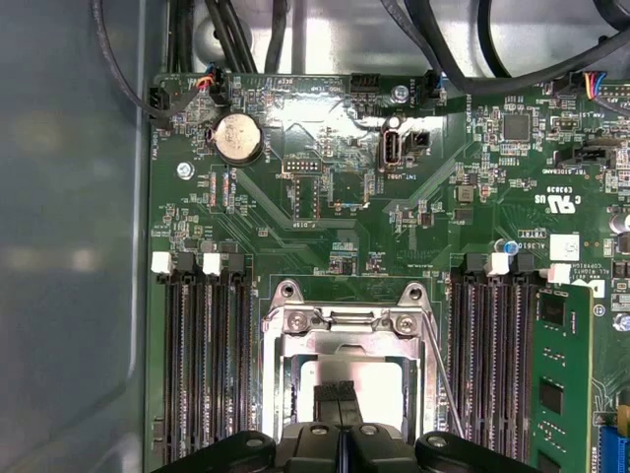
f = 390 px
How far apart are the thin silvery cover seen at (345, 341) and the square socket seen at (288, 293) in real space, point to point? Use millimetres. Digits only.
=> 32
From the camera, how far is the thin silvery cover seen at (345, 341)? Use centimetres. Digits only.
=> 16.5
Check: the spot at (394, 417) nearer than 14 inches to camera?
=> yes
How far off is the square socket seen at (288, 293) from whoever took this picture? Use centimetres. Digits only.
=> 17.3
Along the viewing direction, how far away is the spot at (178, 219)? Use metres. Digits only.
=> 0.173
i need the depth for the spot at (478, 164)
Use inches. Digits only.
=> 6.8
